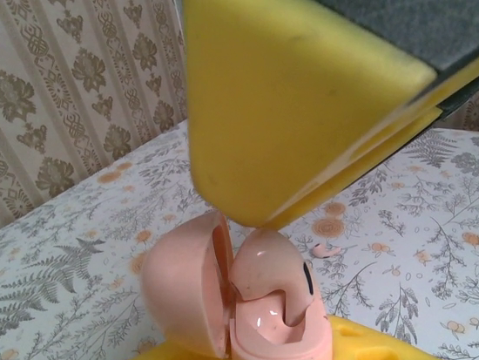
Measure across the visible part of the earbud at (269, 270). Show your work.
True size ≈ 1.9 cm
Opposite edges: (238, 253), (313, 296)
Apparent size = √((313 − 238)² + (296 − 253)²) = 86 px
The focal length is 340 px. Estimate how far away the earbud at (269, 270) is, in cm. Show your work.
Distance from the camera = focal length × true size / apparent size = 340 × 1.9 / 86 = 7.5 cm
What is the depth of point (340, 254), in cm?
38.3
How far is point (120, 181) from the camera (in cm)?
57.9
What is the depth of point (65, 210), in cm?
52.0
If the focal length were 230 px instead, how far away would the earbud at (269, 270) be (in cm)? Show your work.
Distance from the camera = focal length × true size / apparent size = 230 × 1.9 / 86 = 5.1 cm
